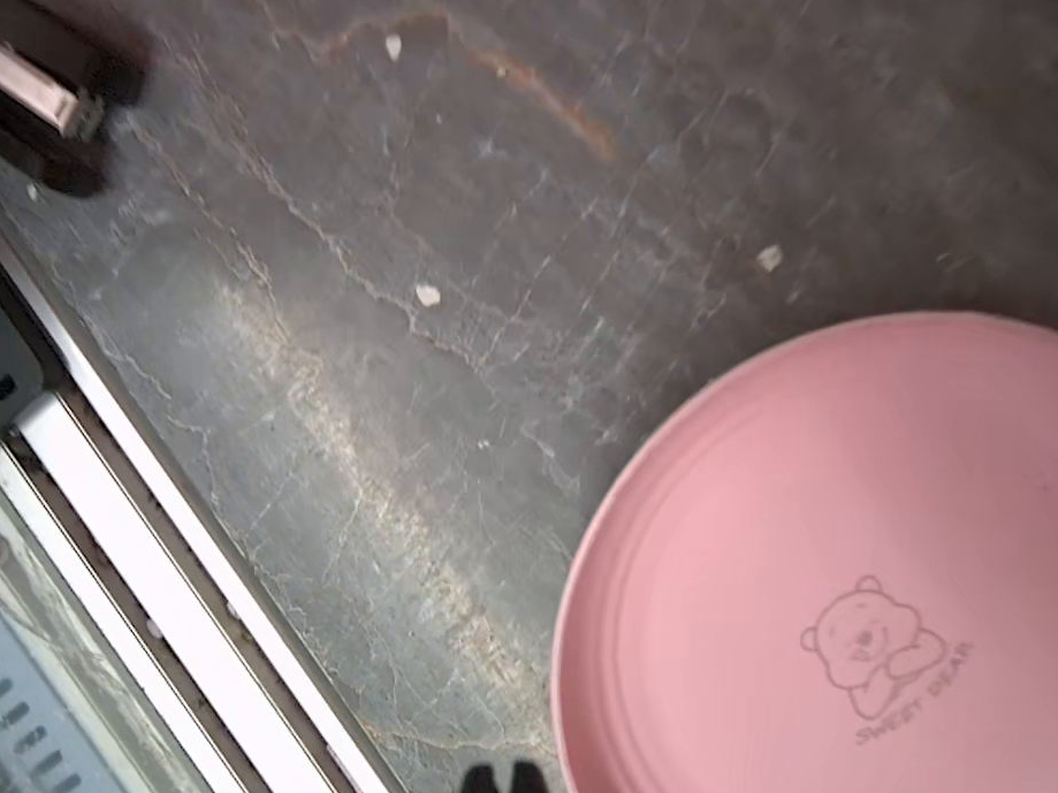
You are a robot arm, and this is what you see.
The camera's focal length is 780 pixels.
Edge to edge, how wide is the bear drawing? 1.3 inches
what depth is the pink plate at 9.1 inches
Estimate the distance between the camera and the bear drawing. 9.2 inches
